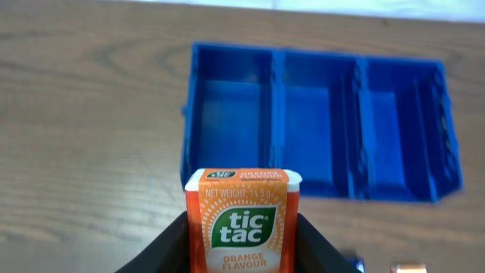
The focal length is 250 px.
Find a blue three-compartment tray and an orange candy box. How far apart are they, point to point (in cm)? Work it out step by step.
Blue three-compartment tray: at (318, 129), depth ≈ 34.8 cm
Orange candy box: at (242, 219), depth ≈ 7.5 cm
Gap in the image plane ≈ 12.0 cm
Depth gap = 34.8 - 7.5 = 27.3 cm
Total distance = √(gap in the image plane² + depth gap²) = √(12.0² + 27.3²) = 29.8 cm
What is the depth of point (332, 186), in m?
0.321
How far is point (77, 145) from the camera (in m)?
0.321
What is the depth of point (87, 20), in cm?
36.6
